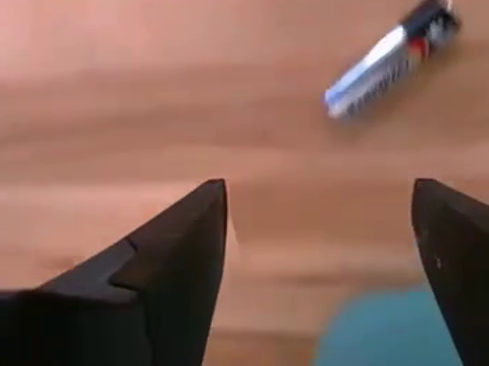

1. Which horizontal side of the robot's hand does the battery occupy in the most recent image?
Right.
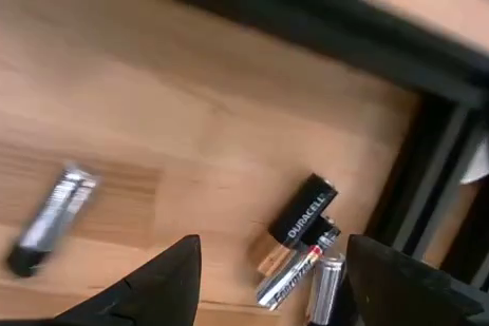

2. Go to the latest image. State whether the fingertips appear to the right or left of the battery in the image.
Left.
